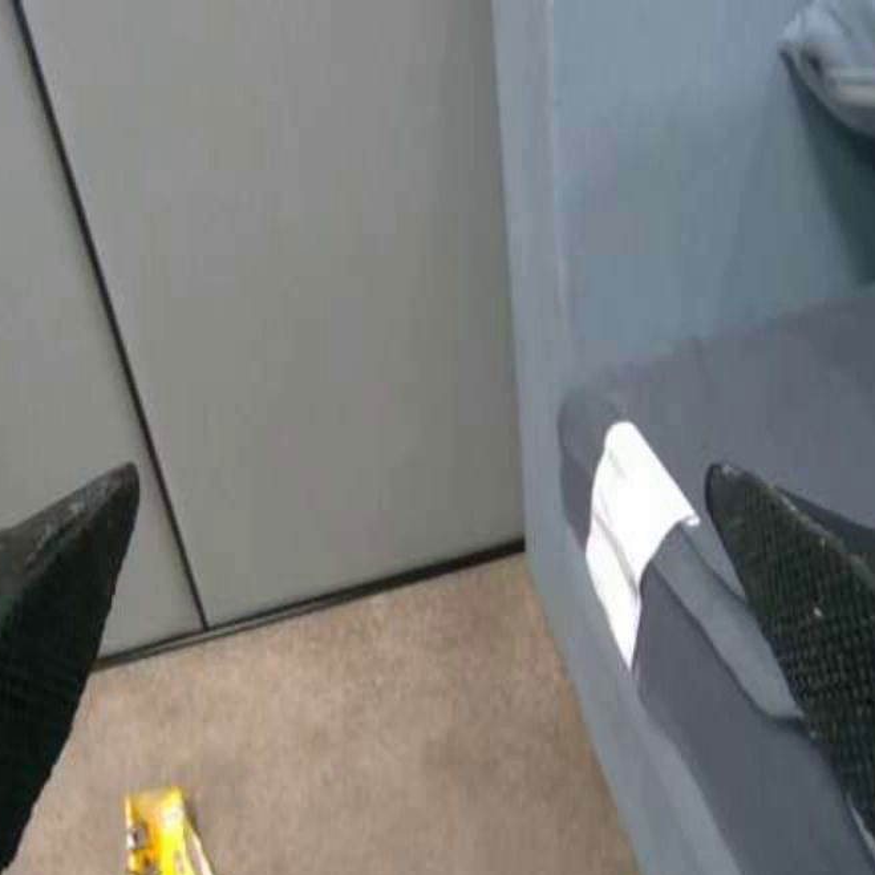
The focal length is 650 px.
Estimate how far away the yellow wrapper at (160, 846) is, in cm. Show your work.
Physical size ~ 7.0 cm
Edge pixels: (126, 849), (201, 843)
Size in the image = sqrt((201 - 126)**2 + (849 - 843)**2) = 75 px
Depth = focal length * physical size / size in the image = 650 * 7.0 / 75 = 60.7 cm
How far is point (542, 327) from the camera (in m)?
0.564
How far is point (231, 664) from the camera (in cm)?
79.4
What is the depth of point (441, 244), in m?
0.649
